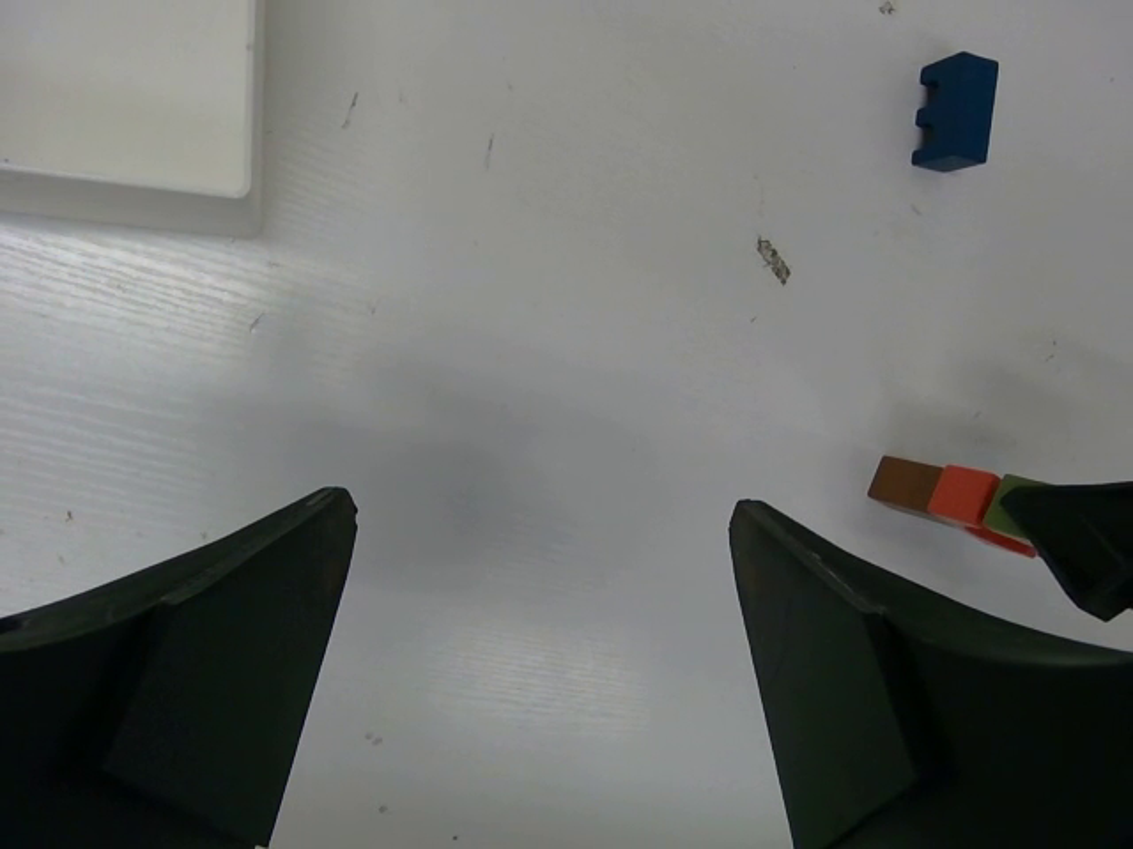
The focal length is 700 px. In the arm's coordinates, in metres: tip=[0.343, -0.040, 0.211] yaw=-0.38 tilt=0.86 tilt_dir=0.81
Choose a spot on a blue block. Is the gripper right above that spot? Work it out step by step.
Blue block: pixel (962, 80)
Spot straight below the gripper: (390, 426)
Error right in the picture ≈ 0.324 m
Error up in the picture ≈ 0.197 m
Picture right, in the arm's axes = (cos(yaw), sin(yaw)) = (cos(-0.38), sin(-0.38)) = (0.929, -0.371)
Picture up, in the arm's axes = (-sin(yaw), cos(yaw)) = (0.371, 0.929)
Move = error right × picture right + error up × picture up = 0.324 × (0.929, -0.371) + 0.197 × (0.371, 0.929) = (0.374, 0.063) m
Goal = tip + move = (0.343, -0.040) + (0.374, 0.063) = (0.717, 0.023) m
Length of the move = √(0.374² + 0.063²) = 0.379 m
Lined up (within 0.02 m)? 0.379 ≥ 0.02, so no
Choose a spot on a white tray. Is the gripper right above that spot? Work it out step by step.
White tray: pixel (131, 98)
Spot straight below the gripper: (390, 426)
Error right in the picture ≈ -0.100 m
Error up in the picture ≈ 0.135 m
Picture right, in the arm's axes = (cos(yaw), sin(yaw)) = (cos(-0.38), sin(-0.38)) = (0.929, -0.371)
Picture up, in the arm's axes = (-sin(yaw), cos(yaw)) = (0.371, 0.929)
Move = error right × picture right + error up × picture up = -0.100 × (0.929, -0.371) + 0.135 × (0.371, 0.929) = (-0.043, 0.163) m
Goal = tip + move = (0.343, -0.040) + (-0.043, 0.163) = (0.300, 0.123) m
Length of the move = √((-0.043)² + 0.163²) = 0.169 m
Lined up (within 0.02 m)? 0.169 ≥ 0.02, so no
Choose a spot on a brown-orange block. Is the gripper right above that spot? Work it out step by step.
Brown-orange block: pixel (965, 490)
Spot straight below the gripper: (390, 426)
Error right in the picture ≈ 0.294 m
Error up in the picture ≈ -0.037 m
Picture right, in the arm's axes = (cos(yaw), sin(yaw)) = (cos(-0.38), sin(-0.38)) = (0.929, -0.371)
Picture up, in the arm's axes = (-sin(yaw), cos(yaw)) = (0.371, 0.929)
Move = error right × picture right + error up × picture up = 0.294 × (0.929, -0.371) + (-0.037) × (0.371, 0.929) = (0.259, -0.143) m
Goal = tip + move = (0.343, -0.040) + (0.259, -0.143) = (0.602, -0.183) m
Length of the move = √(0.259² + (-0.143)²) = 0.296 m
Lined up (within 0.02 m)? 0.296 ≥ 0.02, so no
